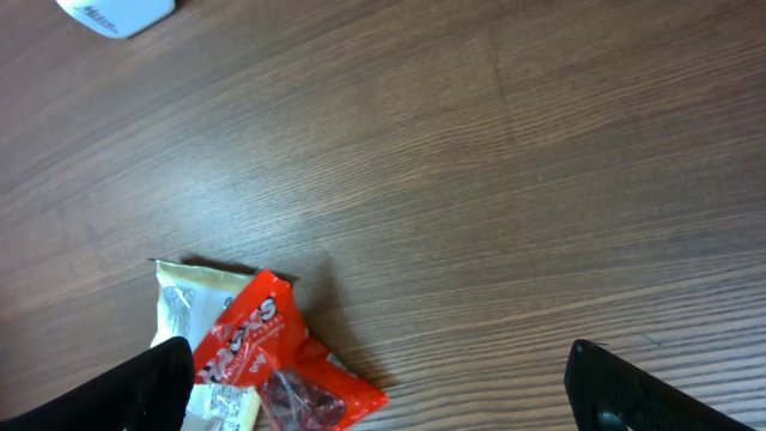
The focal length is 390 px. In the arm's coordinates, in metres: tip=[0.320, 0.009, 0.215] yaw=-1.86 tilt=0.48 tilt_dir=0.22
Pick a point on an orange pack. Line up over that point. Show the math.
Orange pack: at (259, 352)
Going straight down, the gripper lands at: (449, 255)
Gap right in the image ≈ -0.141 m
Gap up in the image ≈ -0.073 m
Image right, in the arm's axes = (cos(yaw), sin(yaw)) = (cos(-1.86), sin(-1.86)) = (-0.285, -0.958)
Image up, in the arm's axes = (-sin(yaw), cos(yaw)) = (0.958, -0.285)
Move = gap right · image right + gap up · image up = -0.141 · (-0.285, -0.958) + (-0.073) · (0.958, -0.285) = (-0.030, 0.156) m
Target = tip + move = (0.320, 0.009) + (-0.030, 0.156) = (0.290, 0.165) m
Length of the move = √((-0.030)² + 0.156²) = 0.159 m
Lined up before the move (within 0.02 m)? 0.159 ≥ 0.02, so no
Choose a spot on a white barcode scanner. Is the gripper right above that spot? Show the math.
White barcode scanner: at (115, 18)
Going straight down, the gripper lands at: (449, 255)
Gap right in the image ≈ -0.315 m
Gap up in the image ≈ 0.219 m
Image right, in the arm's axes = (cos(yaw), sin(yaw)) = (cos(-1.86), sin(-1.86)) = (-0.285, -0.958)
Image up, in the arm's axes = (-sin(yaw), cos(yaw)) = (0.958, -0.285)
Move = gap right · image right + gap up · image up = -0.315 · (-0.285, -0.958) + 0.219 · (0.958, -0.285) = (0.300, 0.239) m
Target = tip + move = (0.320, 0.009) + (0.300, 0.239) = (0.620, 0.248) m
Length of the move = √(0.300² + 0.239²) = 0.384 m
Lined up (within 0.02 m)? 0.384 ≥ 0.02, so no
